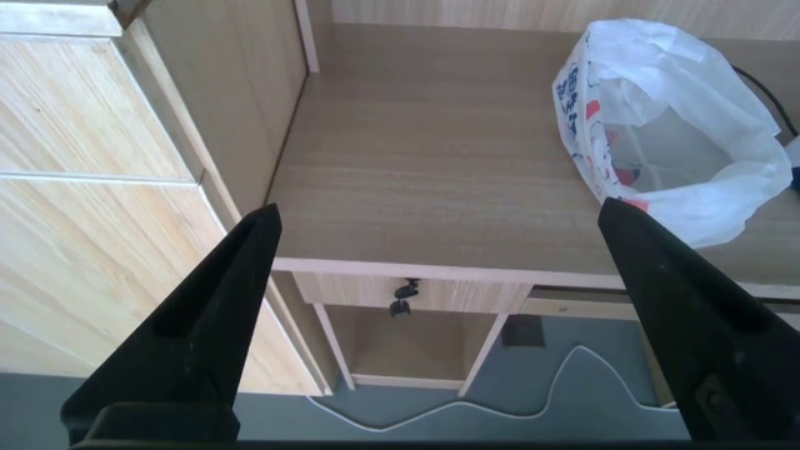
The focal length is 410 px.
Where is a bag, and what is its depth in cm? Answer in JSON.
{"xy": [670, 125], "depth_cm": 56.5}
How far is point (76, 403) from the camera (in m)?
0.067
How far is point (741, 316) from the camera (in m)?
0.080
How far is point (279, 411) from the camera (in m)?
1.028
